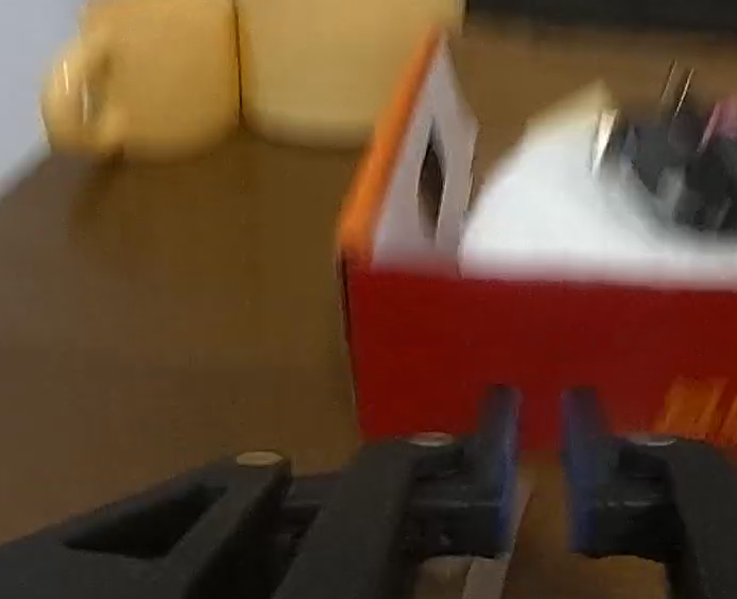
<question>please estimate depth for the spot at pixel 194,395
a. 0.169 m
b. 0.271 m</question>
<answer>b.</answer>
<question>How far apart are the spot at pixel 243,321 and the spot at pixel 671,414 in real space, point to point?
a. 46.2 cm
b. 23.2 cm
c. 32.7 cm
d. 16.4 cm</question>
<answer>d.</answer>
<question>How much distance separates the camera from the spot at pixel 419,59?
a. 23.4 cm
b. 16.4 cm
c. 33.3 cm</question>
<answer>c.</answer>
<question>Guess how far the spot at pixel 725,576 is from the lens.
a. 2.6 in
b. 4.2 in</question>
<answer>a.</answer>
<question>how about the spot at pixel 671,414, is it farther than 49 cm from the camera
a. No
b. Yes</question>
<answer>a.</answer>
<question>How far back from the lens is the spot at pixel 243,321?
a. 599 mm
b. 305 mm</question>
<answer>b.</answer>
